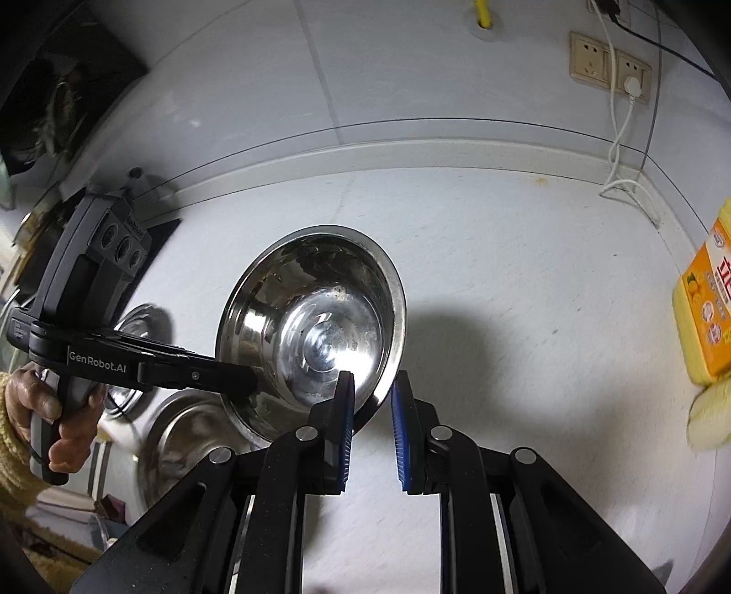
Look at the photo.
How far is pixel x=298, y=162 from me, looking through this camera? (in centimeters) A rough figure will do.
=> Close to 43 cm.
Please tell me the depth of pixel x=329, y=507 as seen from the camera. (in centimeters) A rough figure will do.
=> Roughly 18 cm from the viewpoint.
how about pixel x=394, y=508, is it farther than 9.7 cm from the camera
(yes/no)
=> yes
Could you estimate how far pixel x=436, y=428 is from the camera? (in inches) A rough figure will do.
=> Roughly 3 in.
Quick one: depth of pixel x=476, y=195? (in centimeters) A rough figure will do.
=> Pixel x=476, y=195 sits about 35 cm away.
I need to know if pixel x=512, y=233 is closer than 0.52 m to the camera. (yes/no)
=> yes
